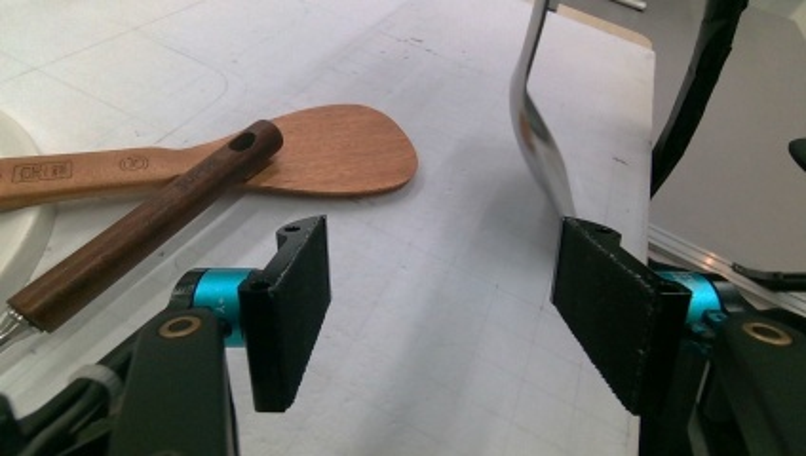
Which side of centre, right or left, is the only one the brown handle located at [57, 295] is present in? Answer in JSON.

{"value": "left"}

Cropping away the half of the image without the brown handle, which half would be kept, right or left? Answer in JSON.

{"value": "left"}

